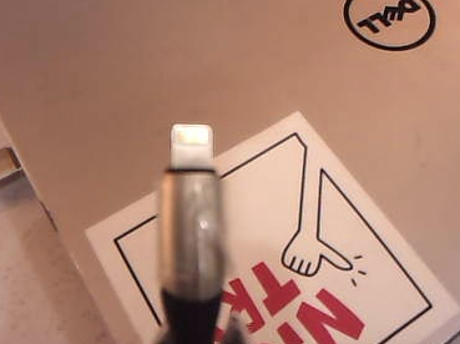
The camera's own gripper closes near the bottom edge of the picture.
Only counting the approach direction, the sticker seen at 286,286 is forward of the fingertip plane by seven centimetres.
Laterally, the sticker seen at 286,286 lies away from the gripper tips by two centimetres to the right.
